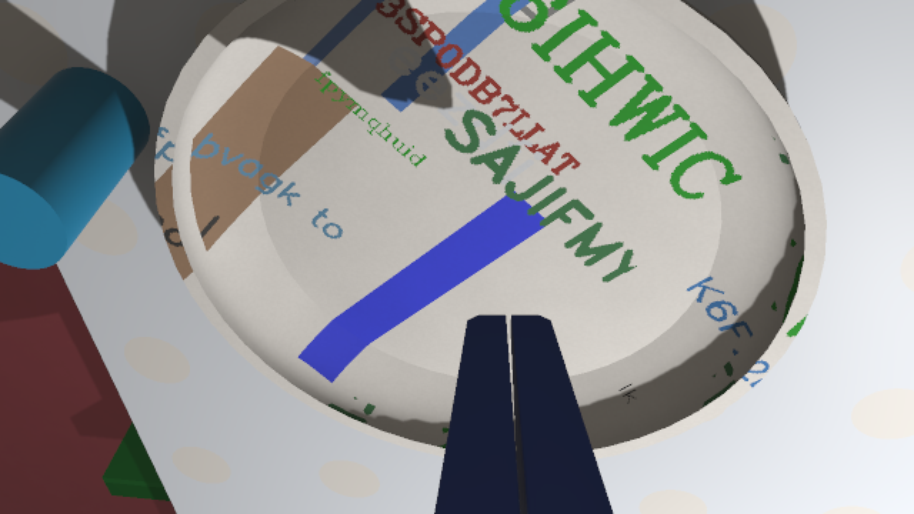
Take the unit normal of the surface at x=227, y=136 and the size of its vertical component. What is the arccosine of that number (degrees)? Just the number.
26

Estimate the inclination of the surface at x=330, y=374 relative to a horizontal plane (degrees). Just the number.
39

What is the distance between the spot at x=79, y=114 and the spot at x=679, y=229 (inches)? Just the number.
5

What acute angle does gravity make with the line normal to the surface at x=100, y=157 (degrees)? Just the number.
90

